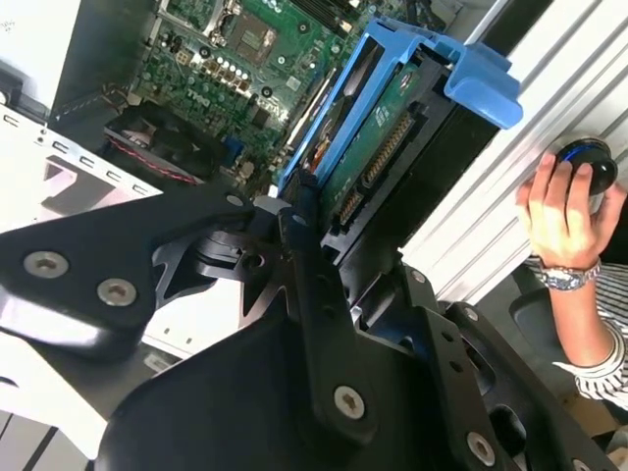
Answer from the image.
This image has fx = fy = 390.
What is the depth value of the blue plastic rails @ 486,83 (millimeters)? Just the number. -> 99
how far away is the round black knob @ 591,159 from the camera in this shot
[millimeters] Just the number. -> 417
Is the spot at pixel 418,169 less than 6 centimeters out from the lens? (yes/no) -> no
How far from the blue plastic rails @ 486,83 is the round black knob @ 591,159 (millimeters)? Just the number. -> 412
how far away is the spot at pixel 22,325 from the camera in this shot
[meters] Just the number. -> 0.061
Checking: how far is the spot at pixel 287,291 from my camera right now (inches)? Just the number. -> 3.5
